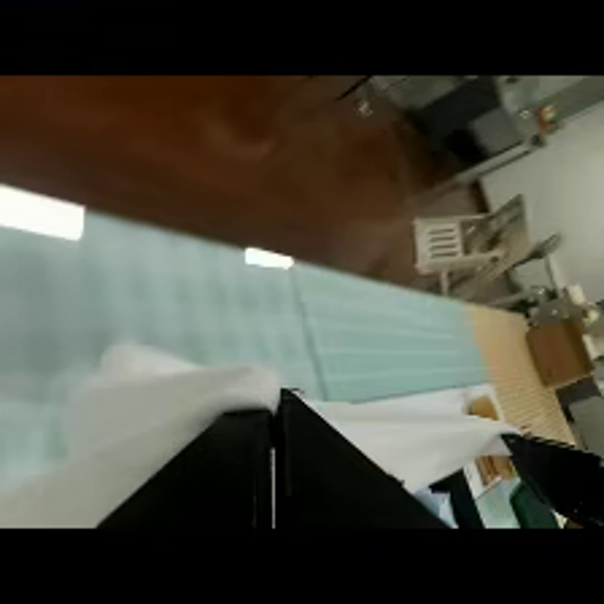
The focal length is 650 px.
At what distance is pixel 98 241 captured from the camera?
74.3 cm

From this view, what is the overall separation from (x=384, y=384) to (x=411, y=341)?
0.891 feet

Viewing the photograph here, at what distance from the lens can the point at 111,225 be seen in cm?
77.4

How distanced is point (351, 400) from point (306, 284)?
0.227m

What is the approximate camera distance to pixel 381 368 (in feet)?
4.444

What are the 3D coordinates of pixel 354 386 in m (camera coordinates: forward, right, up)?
(1.209, 0.137, -0.139)

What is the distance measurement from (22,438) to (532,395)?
232.3 cm

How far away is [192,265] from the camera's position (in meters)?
0.896

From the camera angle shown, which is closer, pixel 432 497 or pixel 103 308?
pixel 103 308

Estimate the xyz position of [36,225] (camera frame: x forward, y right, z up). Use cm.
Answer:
(67.2, -25.4, 9.1)

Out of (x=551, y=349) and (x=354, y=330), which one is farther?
(x=551, y=349)

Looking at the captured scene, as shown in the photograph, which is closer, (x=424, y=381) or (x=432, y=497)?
(x=432, y=497)

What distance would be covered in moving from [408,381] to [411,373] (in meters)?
0.042

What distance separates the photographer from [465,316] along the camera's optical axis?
211.1cm

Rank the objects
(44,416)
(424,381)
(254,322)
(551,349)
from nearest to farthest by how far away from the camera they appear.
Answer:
(44,416)
(254,322)
(424,381)
(551,349)

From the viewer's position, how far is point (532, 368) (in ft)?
8.986

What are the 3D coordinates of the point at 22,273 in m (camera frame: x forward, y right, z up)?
(0.637, -0.254, 0.038)

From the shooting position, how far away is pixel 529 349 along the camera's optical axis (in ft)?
9.260

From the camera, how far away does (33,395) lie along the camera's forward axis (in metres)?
0.608

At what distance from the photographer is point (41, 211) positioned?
2.259ft

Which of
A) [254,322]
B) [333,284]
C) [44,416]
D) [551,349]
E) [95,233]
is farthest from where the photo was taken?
[551,349]

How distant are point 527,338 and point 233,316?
7.354 ft

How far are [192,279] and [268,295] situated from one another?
0.193 metres
